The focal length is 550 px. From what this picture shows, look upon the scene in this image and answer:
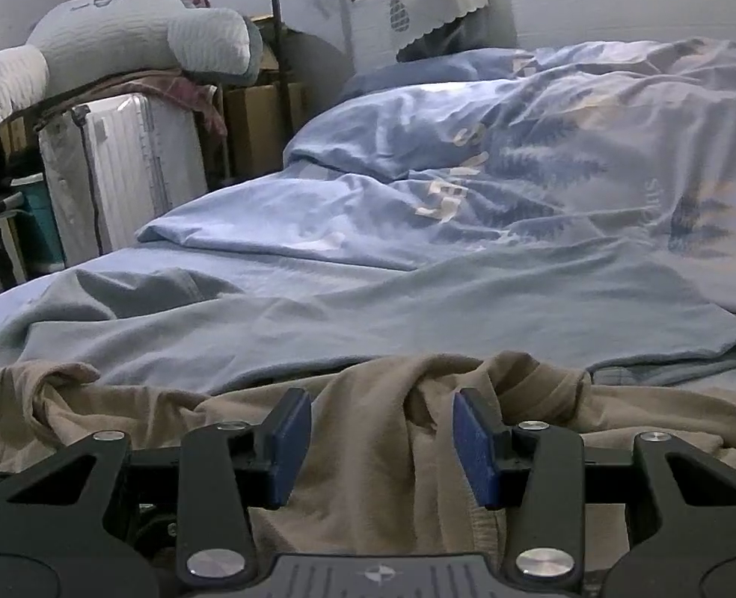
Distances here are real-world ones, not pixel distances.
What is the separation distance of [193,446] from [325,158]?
1082mm

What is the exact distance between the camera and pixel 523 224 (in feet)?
2.326

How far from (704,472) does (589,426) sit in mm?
203

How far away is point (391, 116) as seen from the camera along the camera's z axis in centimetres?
106.6

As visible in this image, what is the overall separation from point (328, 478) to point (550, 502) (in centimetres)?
24.1

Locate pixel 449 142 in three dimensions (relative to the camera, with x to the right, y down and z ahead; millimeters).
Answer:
(141, -271, 940)

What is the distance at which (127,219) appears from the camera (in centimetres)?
125.0

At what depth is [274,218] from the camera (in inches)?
36.82

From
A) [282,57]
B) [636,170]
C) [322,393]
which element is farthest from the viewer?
[282,57]

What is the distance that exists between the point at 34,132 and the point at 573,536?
1691 millimetres

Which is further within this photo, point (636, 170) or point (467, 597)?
point (636, 170)

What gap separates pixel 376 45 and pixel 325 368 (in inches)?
53.45

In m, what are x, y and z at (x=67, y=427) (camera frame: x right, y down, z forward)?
(-0.188, 0.083, 0.309)

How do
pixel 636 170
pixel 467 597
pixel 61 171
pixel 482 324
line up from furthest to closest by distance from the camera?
pixel 61 171
pixel 636 170
pixel 482 324
pixel 467 597

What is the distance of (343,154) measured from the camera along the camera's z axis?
1089 mm

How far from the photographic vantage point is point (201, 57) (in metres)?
1.216

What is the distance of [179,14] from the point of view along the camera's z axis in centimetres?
122.8

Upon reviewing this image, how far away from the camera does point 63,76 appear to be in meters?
1.167

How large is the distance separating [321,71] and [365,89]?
37.8cm

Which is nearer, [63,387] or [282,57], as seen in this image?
[63,387]

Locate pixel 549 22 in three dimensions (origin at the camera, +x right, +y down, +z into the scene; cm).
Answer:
(43.6, -66.1, 117.6)

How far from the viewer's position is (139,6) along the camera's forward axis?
120.9cm

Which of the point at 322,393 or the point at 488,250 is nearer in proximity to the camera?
the point at 322,393
